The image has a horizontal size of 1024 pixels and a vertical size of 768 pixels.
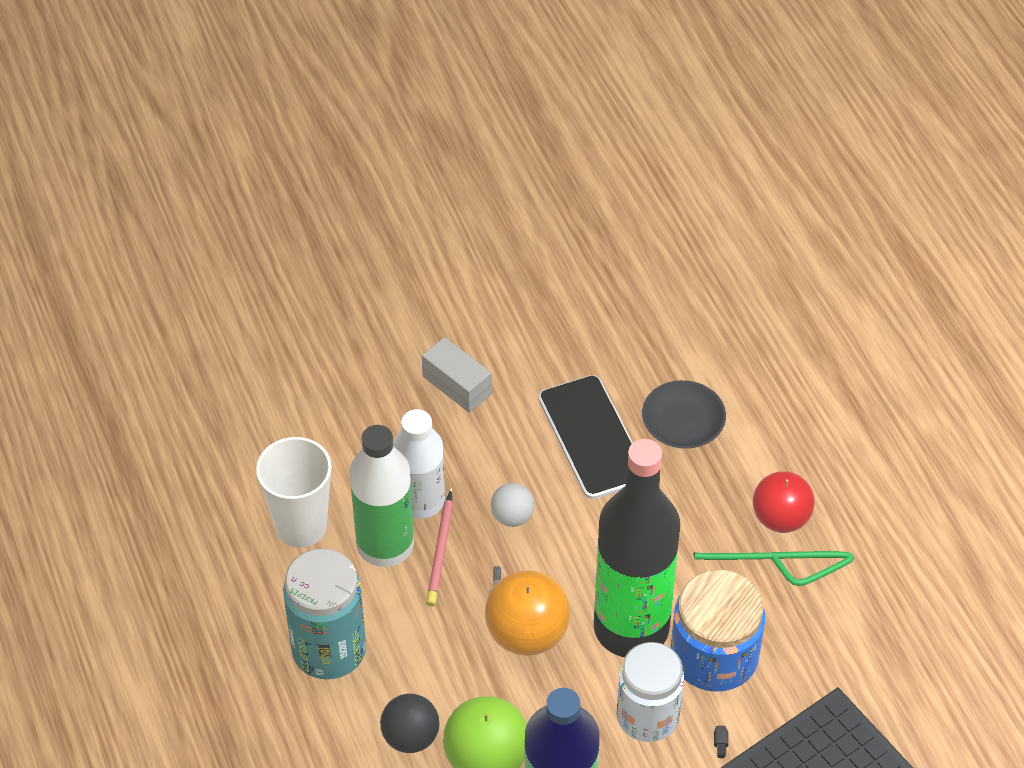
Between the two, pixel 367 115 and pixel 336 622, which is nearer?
pixel 336 622

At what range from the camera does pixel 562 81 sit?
2.849 meters

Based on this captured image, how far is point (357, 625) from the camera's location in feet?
7.610

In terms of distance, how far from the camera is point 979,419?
255.8 centimetres

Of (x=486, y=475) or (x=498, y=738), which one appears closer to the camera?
(x=498, y=738)

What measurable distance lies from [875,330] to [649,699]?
1.888 ft

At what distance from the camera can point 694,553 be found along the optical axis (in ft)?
8.043

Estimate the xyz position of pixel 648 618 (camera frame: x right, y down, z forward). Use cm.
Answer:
(13.2, 22.6, 232.8)

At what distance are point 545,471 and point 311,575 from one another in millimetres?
337

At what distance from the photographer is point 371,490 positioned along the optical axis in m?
2.342

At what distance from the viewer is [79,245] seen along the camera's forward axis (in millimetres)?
2699

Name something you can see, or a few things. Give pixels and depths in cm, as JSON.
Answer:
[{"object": "plug", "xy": [721, 740], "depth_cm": 232.0}]

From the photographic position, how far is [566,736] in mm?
2143

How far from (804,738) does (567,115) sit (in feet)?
2.791

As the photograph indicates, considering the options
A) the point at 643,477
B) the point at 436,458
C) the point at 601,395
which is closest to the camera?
the point at 643,477

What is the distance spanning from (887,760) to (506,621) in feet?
1.269

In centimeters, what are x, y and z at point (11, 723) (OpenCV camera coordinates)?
(-48.5, 32.9, 234.2)

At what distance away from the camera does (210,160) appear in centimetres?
277.5
